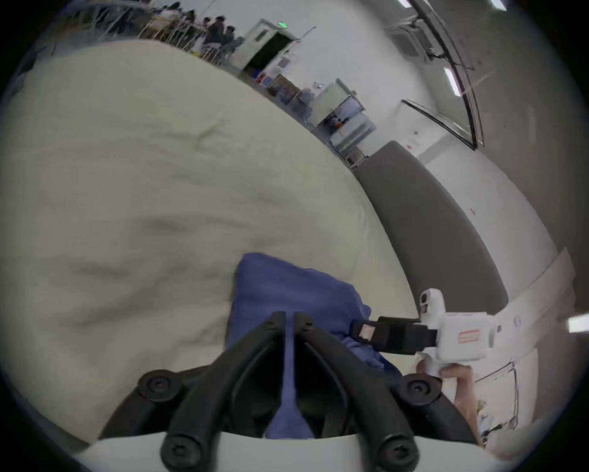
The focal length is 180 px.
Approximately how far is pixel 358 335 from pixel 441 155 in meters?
9.666

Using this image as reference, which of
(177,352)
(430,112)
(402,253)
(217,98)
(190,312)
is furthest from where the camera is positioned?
(430,112)

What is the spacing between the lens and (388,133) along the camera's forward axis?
6801 mm

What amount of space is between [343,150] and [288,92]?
3.074 meters

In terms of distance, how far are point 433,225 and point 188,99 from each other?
4.059 feet

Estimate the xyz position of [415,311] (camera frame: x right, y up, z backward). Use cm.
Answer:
(62.4, -38.7, -74.3)

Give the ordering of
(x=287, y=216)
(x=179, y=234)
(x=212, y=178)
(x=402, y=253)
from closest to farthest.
(x=179, y=234), (x=212, y=178), (x=287, y=216), (x=402, y=253)

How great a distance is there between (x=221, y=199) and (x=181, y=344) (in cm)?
19.9

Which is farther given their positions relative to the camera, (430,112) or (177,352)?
(430,112)

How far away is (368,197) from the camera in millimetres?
1315

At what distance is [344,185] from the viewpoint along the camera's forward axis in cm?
91.2

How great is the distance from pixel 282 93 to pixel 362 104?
3.323m

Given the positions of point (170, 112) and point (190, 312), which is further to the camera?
point (170, 112)

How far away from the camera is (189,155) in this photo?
24.6cm

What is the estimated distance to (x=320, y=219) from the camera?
45.8 cm

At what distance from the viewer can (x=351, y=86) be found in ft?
17.026

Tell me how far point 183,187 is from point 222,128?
0.247 meters

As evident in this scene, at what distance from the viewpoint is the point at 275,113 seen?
847 mm

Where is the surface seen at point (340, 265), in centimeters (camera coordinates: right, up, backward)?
(10.5, -6.7, -39.9)

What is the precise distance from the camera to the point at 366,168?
4.674 ft

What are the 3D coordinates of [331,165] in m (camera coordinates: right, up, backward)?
(0.210, 0.398, -0.966)

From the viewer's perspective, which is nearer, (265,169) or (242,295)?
(242,295)

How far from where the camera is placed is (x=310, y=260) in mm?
326
